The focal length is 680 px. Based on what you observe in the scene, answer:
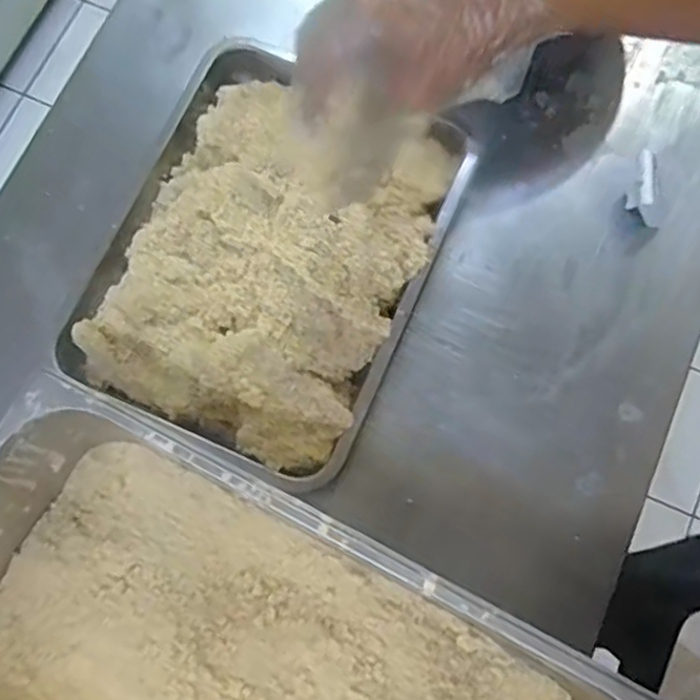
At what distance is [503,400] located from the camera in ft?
2.137

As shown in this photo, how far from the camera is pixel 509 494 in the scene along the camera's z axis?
63.6 centimetres

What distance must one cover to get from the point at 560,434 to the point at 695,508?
103.5 centimetres

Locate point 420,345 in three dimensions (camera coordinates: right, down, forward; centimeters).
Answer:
(6.9, -0.5, 66.2)

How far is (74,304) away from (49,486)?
6.94 inches

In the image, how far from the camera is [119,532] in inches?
23.46

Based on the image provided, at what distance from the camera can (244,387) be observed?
0.593 m

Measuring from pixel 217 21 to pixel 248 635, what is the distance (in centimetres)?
64.3

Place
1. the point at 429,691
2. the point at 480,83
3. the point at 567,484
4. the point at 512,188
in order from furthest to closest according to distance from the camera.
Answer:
the point at 512,188, the point at 567,484, the point at 429,691, the point at 480,83

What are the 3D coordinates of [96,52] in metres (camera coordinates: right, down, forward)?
(-0.287, -0.337, 0.771)

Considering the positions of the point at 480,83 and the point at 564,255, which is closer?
the point at 480,83

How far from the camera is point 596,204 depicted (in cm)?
69.9

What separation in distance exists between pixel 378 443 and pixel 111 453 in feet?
0.794

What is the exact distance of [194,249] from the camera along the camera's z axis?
0.611 meters

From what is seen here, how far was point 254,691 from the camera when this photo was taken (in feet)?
1.878

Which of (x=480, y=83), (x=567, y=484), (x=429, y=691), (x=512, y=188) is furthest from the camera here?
(x=512, y=188)

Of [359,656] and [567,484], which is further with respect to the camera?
[567,484]

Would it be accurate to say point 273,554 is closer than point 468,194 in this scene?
Yes

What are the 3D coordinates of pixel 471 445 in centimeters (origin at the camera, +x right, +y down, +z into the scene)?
(11.4, 9.0, 64.4)

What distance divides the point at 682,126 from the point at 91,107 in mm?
635

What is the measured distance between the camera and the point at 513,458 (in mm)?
641

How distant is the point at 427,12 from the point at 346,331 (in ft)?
1.024

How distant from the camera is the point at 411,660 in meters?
0.566
